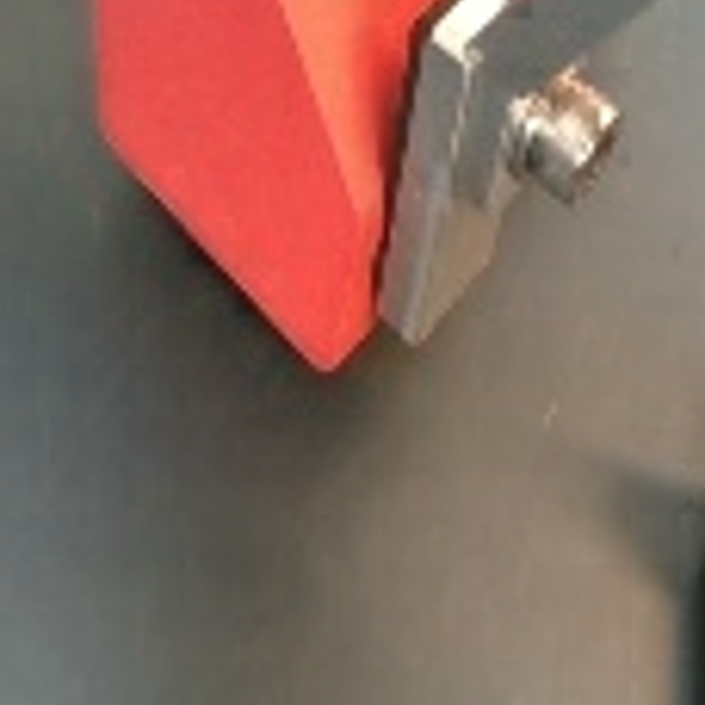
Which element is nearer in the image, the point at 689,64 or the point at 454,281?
the point at 454,281

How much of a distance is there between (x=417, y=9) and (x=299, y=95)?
22mm

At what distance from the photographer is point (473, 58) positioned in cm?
11.1

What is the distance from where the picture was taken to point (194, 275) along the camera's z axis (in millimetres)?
161

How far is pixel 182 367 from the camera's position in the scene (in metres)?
0.152

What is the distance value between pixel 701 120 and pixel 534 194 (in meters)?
0.041

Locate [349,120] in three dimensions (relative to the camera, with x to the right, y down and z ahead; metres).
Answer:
(-0.001, -0.023, 0.129)

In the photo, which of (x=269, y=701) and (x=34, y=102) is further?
(x=34, y=102)

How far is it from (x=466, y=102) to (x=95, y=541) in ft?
0.227

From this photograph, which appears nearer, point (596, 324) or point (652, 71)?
point (596, 324)

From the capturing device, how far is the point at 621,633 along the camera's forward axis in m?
0.146

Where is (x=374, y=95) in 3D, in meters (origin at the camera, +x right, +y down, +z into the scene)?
(0.003, -0.026, 0.132)

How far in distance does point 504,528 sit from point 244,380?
0.043 metres

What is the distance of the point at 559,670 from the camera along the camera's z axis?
0.465ft

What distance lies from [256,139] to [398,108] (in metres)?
0.020

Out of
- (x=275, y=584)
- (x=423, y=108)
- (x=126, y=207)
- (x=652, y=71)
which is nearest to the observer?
(x=423, y=108)

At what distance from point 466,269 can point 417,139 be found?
0.021 metres

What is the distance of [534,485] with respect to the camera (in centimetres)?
15.4

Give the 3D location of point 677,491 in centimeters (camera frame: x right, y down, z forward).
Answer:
(5.0, 1.6, 15.9)

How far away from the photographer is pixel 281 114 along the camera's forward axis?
13.0 cm

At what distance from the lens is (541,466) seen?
156 mm

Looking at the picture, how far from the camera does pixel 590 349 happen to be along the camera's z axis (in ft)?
0.553

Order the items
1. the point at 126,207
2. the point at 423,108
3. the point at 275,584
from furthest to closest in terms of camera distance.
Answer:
1. the point at 126,207
2. the point at 275,584
3. the point at 423,108
